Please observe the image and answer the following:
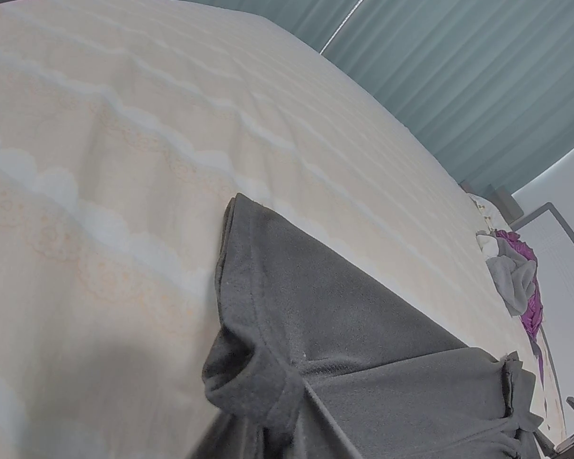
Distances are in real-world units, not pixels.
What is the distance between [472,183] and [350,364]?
2.067 meters

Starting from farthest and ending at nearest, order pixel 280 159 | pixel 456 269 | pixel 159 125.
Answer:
pixel 456 269 → pixel 280 159 → pixel 159 125

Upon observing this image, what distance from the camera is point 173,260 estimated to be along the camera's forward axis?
0.095 meters

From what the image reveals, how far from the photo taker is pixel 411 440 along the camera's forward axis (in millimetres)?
110

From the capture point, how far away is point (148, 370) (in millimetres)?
66

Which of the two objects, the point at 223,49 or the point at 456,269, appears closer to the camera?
the point at 223,49

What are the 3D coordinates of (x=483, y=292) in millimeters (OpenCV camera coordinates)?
(373, 110, 385)

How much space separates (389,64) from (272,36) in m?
0.915

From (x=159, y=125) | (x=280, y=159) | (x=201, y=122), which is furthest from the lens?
(x=280, y=159)

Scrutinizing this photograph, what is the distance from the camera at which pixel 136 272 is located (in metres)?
0.082

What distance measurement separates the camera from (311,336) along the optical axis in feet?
0.382

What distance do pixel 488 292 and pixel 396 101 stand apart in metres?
1.347

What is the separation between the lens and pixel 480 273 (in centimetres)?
44.6

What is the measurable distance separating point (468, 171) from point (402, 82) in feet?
2.637

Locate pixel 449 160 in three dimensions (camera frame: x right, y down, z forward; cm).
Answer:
(113.8, -50.0, 154.0)

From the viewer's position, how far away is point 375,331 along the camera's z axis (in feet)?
0.468

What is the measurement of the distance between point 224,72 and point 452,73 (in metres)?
1.583

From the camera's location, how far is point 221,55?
0.929 ft

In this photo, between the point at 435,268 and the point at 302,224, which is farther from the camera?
the point at 435,268

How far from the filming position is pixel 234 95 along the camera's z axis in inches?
8.76

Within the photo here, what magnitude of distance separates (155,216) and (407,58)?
1.654 metres

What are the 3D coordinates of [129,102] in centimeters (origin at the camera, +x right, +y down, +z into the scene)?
(-9.9, -8.4, 13.2)

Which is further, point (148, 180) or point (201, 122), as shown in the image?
point (201, 122)
